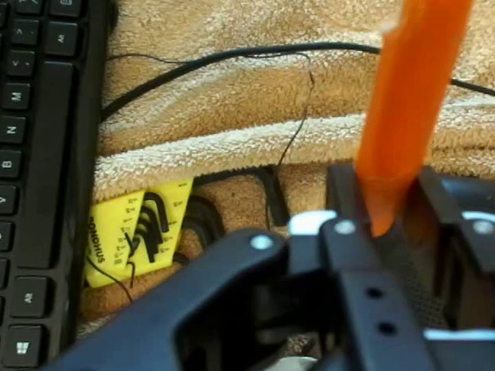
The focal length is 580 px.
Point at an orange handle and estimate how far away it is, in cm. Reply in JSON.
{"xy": [424, 38], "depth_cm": 12.5}
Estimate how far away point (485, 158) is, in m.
0.333
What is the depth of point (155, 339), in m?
0.092
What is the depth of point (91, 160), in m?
0.317
